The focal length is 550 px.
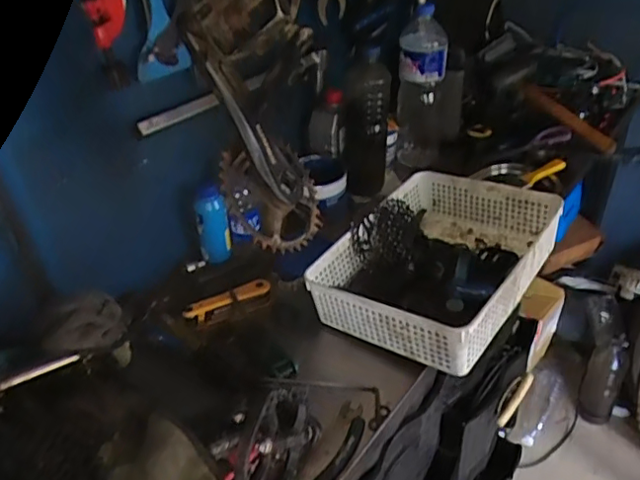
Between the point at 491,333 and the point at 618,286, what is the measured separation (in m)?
1.110

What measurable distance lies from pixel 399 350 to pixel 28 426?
435 millimetres

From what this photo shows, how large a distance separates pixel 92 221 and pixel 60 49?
0.715 ft

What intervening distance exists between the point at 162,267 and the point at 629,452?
136.3 cm

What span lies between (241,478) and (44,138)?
1.464ft

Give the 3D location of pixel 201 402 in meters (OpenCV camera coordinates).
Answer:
(-0.143, 0.197, 0.672)

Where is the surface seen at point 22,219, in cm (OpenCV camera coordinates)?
(-35.1, -2.4, 65.4)

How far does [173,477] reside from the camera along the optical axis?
51.3 centimetres

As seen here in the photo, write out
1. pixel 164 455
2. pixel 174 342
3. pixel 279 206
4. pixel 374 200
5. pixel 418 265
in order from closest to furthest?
pixel 164 455 < pixel 279 206 < pixel 174 342 < pixel 418 265 < pixel 374 200

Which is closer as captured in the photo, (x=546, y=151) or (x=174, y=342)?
(x=174, y=342)

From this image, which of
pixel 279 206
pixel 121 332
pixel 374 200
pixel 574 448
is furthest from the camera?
pixel 574 448

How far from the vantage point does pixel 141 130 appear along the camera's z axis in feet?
2.405

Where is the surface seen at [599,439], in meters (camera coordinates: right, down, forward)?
(0.763, 0.544, 1.517)

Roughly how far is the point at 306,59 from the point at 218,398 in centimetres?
58.7

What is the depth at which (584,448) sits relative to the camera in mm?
1493

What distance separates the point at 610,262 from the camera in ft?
5.126

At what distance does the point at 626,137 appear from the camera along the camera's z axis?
1.234m

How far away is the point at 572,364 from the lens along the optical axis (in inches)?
66.47

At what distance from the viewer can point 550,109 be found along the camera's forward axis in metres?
1.104

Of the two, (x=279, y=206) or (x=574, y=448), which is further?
(x=574, y=448)

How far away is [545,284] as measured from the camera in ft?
4.477

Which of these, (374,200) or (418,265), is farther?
(374,200)

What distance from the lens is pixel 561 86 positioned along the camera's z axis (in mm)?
1178
